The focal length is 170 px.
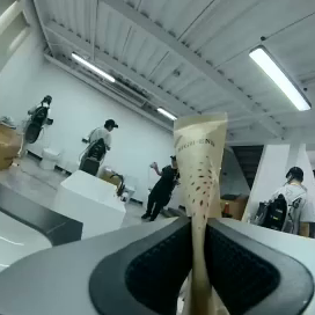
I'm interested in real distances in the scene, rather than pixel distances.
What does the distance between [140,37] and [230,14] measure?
5.644 ft

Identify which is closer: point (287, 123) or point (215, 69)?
point (215, 69)

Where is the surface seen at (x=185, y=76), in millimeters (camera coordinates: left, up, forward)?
(-519, 1608, 3162)

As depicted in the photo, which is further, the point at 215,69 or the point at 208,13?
the point at 215,69

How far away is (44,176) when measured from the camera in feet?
12.598

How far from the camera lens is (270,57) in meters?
1.427

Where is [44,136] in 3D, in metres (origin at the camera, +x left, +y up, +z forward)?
(3.365, 0.540, 4.927)

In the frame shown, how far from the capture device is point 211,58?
235.6 cm

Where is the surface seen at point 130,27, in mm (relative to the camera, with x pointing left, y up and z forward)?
(559, 2170, 2513)

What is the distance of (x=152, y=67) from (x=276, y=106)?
2660 millimetres

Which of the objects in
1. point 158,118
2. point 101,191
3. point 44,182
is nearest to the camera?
point 101,191

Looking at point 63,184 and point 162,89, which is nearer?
point 63,184

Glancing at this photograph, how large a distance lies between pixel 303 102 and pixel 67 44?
17.811 feet

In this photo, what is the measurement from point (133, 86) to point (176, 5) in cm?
326.4

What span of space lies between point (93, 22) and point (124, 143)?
3.539 m

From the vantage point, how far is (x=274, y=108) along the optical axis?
8.802 ft

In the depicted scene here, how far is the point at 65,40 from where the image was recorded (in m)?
3.466

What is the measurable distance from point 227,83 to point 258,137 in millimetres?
1944

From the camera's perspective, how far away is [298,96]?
169.6 centimetres

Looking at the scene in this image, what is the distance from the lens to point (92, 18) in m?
2.420

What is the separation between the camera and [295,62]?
1.554m

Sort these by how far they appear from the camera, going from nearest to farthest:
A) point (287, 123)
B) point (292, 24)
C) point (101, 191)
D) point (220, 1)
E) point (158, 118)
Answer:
point (292, 24) < point (220, 1) < point (101, 191) < point (287, 123) < point (158, 118)

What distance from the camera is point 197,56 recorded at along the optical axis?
2.427 meters
